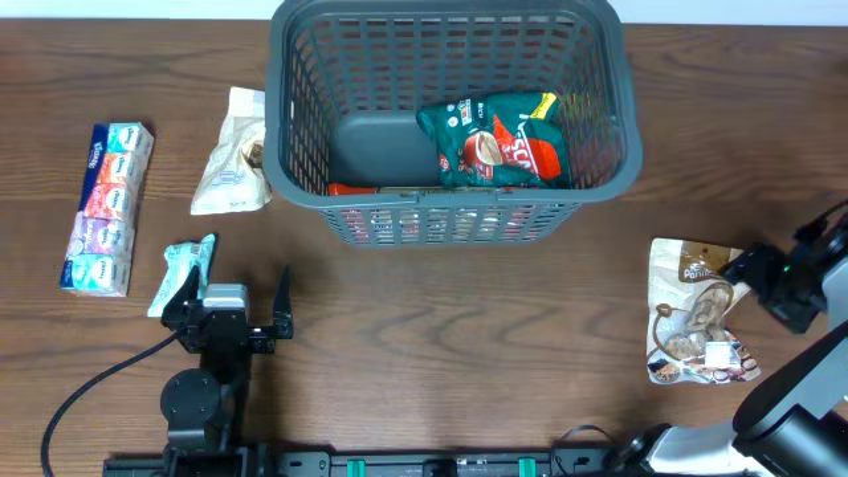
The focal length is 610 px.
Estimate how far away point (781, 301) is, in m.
0.76
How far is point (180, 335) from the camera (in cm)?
67.3
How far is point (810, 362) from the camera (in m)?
0.46
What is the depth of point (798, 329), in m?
0.78
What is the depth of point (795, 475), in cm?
46.6
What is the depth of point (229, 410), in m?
0.62
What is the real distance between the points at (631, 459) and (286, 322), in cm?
44.1
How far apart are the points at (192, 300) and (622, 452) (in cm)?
55.0
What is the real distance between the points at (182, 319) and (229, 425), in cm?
13.0
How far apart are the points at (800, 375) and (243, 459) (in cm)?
52.1
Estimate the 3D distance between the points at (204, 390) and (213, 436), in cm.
5.1
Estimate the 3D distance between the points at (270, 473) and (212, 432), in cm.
16.8
